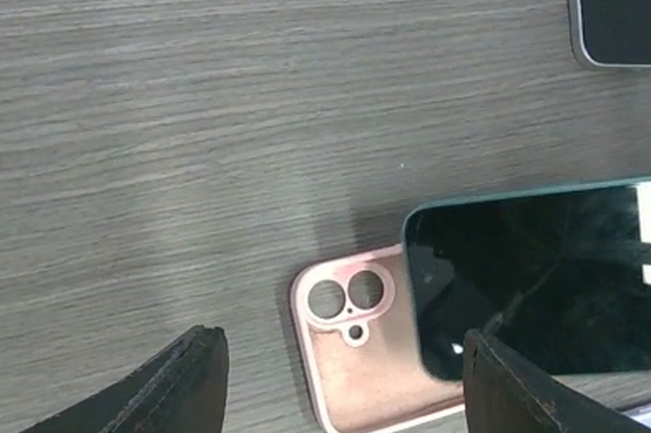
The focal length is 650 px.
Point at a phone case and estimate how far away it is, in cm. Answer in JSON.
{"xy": [374, 389], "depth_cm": 27.9}
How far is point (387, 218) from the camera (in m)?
0.285
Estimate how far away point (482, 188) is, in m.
0.300
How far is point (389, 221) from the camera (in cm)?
28.5
